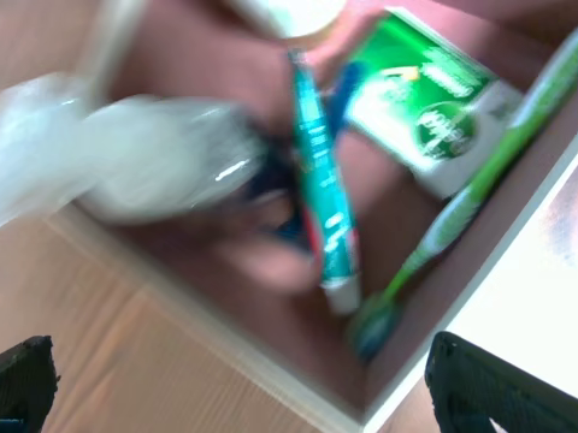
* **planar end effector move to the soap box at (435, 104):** 3.9 inches to the right and 1.5 inches up
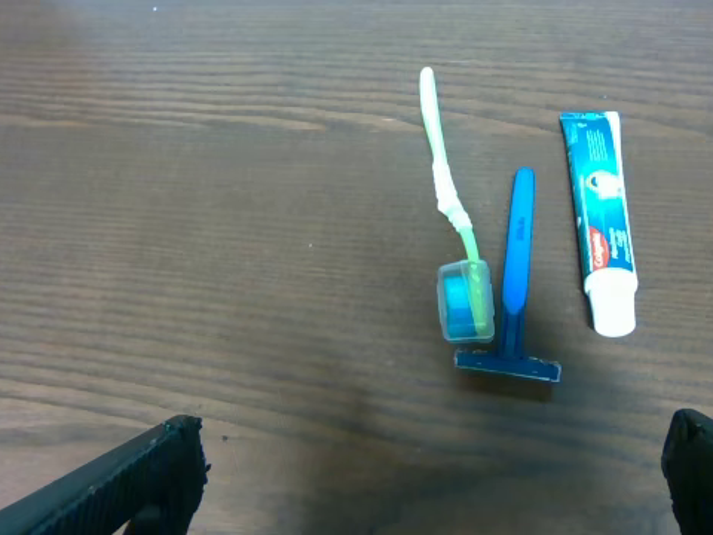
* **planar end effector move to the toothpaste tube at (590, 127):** 3.5 inches to the right and 1.1 inches up
